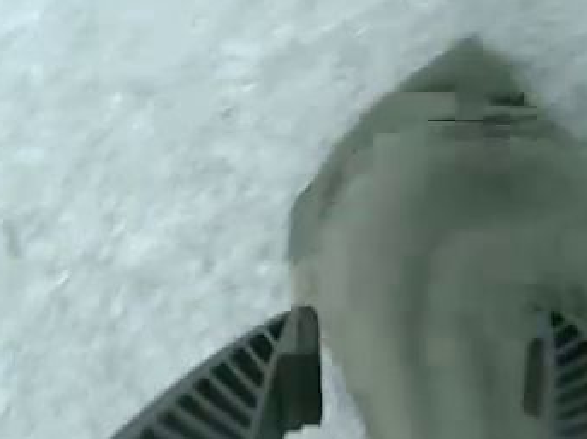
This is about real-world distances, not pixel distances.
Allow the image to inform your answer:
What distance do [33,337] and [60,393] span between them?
0.029 metres

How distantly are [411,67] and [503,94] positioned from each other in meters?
0.043

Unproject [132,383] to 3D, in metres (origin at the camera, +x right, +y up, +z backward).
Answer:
(-0.067, -0.069, -0.337)

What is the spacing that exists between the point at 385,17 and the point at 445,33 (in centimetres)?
2.8

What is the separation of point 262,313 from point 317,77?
0.106 metres

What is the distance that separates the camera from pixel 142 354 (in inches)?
13.32

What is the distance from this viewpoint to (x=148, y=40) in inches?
14.52

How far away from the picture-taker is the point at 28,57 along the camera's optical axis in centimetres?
38.6

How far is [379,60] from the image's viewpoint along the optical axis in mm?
333

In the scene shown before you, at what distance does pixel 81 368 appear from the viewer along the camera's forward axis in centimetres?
34.5

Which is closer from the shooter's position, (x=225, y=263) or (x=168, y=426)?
(x=168, y=426)

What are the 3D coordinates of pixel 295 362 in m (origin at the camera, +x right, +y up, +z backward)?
(0.000, -0.022, -0.120)

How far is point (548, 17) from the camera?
315 mm

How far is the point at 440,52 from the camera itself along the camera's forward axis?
12.82 inches

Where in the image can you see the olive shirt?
(493,219)

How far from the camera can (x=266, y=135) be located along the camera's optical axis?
342mm

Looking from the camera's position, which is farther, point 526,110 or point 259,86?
point 259,86

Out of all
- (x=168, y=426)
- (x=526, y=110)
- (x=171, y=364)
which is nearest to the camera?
(x=168, y=426)
